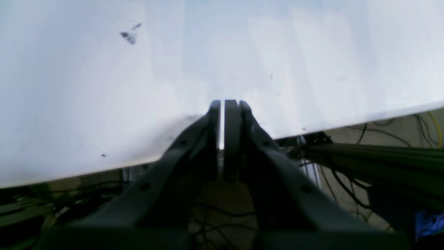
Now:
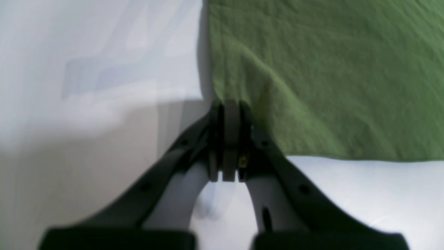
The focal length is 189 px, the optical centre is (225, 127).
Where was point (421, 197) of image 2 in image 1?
out of view
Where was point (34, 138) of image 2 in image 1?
out of view
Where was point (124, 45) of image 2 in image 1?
out of view
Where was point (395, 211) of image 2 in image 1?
out of view
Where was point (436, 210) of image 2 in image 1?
out of view
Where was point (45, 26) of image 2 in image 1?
out of view
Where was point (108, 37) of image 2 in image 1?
out of view
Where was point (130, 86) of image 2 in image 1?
out of view
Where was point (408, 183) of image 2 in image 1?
out of view
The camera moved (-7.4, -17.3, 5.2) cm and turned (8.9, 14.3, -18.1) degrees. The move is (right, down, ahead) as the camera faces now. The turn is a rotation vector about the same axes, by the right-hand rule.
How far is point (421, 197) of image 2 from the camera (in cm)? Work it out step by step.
Same point in image 1: out of view, so can't triangulate
Estimated depth ~ 13.0 cm
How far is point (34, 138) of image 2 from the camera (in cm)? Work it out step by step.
Same point in image 1: out of view, so can't triangulate
Estimated depth ~ 11.0 cm
